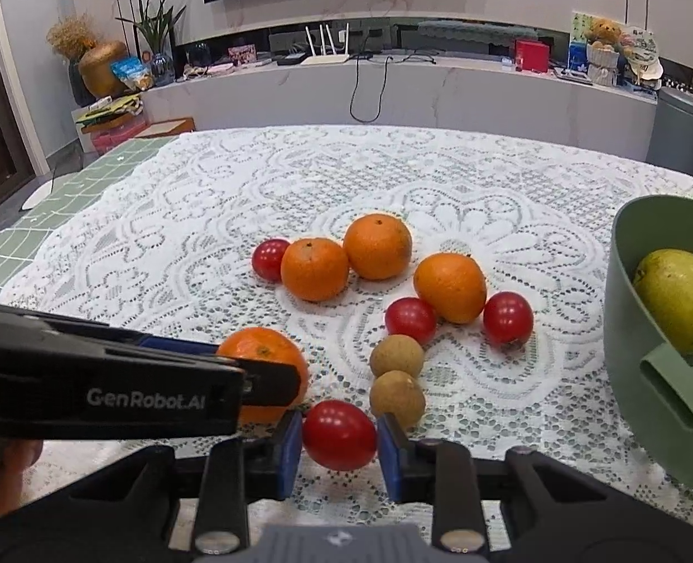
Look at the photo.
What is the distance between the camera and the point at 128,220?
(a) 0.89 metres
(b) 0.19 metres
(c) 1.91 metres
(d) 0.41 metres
d
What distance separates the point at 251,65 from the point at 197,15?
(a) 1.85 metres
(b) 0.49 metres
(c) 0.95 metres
b
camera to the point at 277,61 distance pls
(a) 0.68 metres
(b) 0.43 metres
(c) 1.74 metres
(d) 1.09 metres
c
